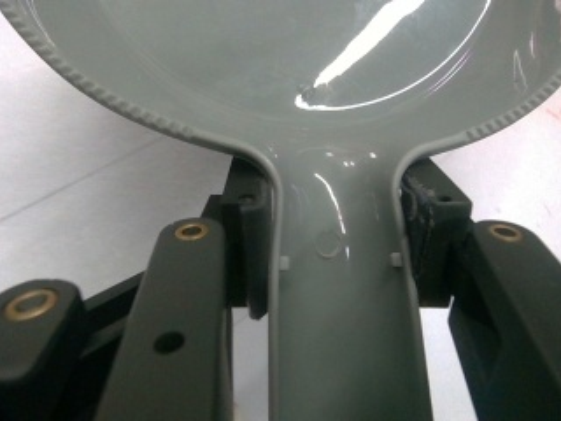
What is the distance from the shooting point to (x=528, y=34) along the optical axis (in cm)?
10.8

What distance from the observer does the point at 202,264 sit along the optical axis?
2.65 inches

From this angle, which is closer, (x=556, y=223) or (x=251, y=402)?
(x=251, y=402)

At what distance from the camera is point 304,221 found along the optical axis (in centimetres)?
8.9

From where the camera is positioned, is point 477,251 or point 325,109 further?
point 325,109

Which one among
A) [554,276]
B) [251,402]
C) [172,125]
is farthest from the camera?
[251,402]

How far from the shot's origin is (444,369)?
15.6 cm

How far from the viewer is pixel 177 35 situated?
0.110m

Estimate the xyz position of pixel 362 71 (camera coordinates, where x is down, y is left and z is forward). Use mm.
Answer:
(-42, -25, 113)

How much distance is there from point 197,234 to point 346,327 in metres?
0.037

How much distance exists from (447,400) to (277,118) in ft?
0.435

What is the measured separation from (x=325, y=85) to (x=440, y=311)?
11.5cm

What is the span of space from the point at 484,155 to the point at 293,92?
146 millimetres

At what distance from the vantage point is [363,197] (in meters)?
0.091

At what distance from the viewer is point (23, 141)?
0.552 ft

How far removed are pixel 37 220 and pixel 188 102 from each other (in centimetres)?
9.5

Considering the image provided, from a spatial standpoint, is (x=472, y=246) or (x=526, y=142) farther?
(x=526, y=142)

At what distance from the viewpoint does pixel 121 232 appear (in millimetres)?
160

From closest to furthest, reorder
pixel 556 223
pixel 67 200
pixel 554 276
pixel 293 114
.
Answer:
pixel 554 276 → pixel 293 114 → pixel 67 200 → pixel 556 223

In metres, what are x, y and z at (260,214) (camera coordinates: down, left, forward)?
(0.001, 0.004, 0.078)

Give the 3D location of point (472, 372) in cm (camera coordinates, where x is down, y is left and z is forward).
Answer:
(3.2, -3.8, 7.2)

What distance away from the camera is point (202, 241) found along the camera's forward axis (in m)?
0.073

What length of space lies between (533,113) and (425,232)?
0.205 meters
